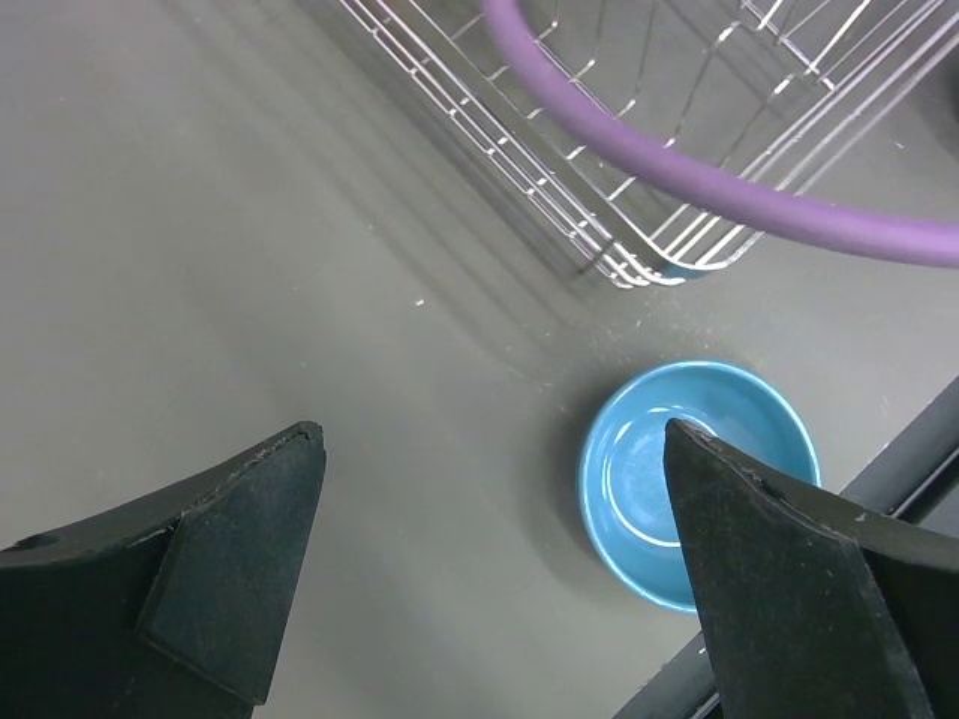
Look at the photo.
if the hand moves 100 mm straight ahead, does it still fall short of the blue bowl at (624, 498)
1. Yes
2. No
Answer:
2. No
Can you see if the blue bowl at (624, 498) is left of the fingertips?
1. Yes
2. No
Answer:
2. No
